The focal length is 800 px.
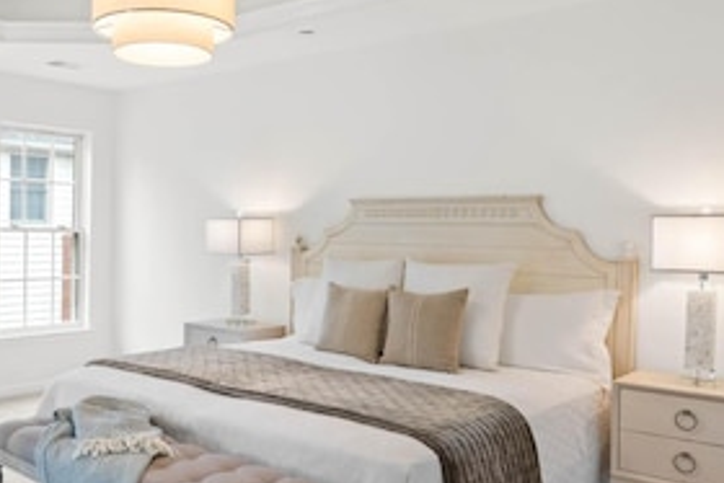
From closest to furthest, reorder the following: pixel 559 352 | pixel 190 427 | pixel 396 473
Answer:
1. pixel 396 473
2. pixel 190 427
3. pixel 559 352

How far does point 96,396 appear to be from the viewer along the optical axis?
10.4 ft

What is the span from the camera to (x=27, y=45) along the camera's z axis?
456 centimetres

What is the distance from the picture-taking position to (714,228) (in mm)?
3615

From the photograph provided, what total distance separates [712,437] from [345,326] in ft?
5.29

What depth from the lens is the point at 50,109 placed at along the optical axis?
5.82 metres

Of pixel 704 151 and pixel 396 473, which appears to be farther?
pixel 704 151

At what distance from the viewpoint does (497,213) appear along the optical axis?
449cm

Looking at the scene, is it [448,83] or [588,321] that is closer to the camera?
[588,321]

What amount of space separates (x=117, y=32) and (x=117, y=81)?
3.37m

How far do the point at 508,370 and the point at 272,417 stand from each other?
4.72ft

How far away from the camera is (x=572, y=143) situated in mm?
4317

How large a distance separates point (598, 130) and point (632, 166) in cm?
25

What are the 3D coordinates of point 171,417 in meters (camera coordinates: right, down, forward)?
(-0.75, 0.69, 3.05)

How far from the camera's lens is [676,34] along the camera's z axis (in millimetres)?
4015

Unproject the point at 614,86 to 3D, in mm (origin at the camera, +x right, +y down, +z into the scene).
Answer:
(1197, -764, 4189)

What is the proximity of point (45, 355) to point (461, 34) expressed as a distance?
3.80 metres

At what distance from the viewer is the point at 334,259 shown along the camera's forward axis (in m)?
4.86

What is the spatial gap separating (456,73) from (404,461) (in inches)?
108

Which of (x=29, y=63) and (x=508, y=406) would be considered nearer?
(x=508, y=406)

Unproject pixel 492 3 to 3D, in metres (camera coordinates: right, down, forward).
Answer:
(0.63, -1.20, 4.19)

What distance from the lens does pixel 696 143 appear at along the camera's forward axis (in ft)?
13.0

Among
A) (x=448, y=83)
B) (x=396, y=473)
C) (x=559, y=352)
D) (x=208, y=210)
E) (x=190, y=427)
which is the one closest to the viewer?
(x=396, y=473)
